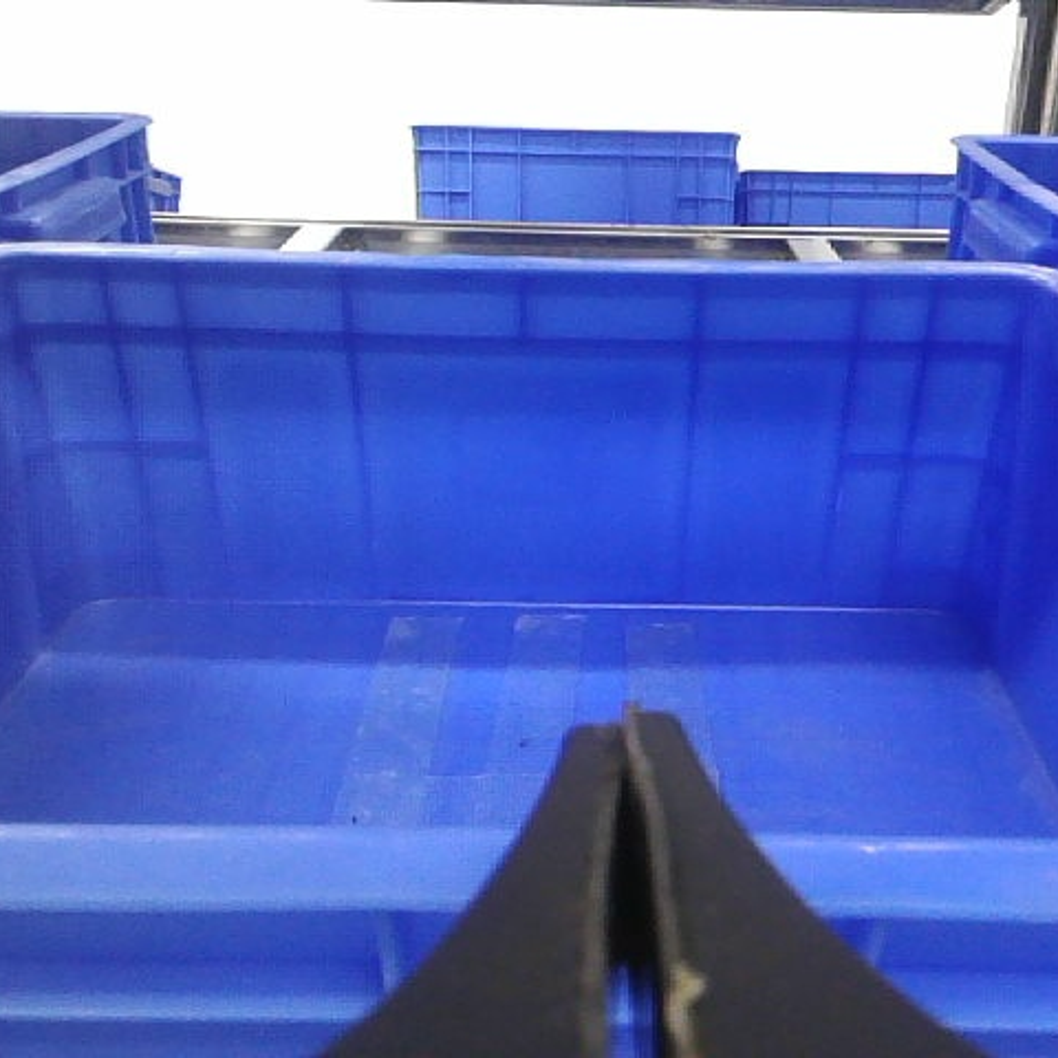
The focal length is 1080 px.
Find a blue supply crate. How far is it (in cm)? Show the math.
Location: (474, 175)
Edges: (416, 172), (736, 180)
Size in the image = √((736 − 416)² + (180 − 172)²) = 320 px
Physical size ≈ 36.3 cm
Distance from the camera = focal length × physical size ÷ size in the image = 1080 × 36.3 ÷ 320 = 122.5 cm
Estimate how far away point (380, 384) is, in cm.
42.9
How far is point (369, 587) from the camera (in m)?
0.473
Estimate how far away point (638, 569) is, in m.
0.470
